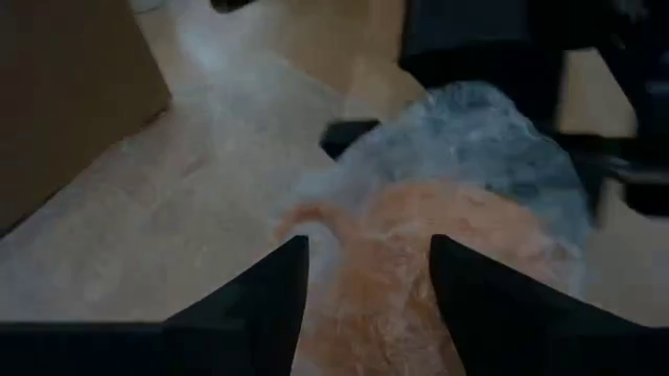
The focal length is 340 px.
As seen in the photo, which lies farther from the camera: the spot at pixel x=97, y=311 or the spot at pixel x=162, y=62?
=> spot at pixel x=162, y=62
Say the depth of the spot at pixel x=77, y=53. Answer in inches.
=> 7.6
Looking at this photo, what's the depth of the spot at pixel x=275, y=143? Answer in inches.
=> 8.7
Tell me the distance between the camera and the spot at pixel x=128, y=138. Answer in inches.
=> 9.0
